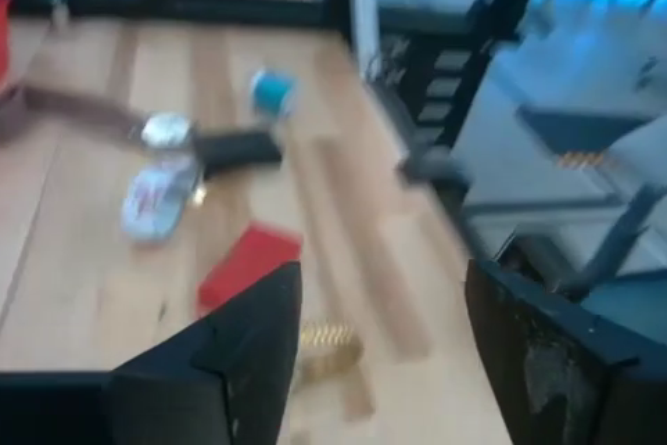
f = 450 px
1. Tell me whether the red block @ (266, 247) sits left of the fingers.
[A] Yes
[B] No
A
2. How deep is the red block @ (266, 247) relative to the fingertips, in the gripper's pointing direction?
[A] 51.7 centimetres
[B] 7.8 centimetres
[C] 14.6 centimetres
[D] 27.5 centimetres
C
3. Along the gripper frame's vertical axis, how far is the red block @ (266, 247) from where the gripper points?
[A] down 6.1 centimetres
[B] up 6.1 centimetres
A
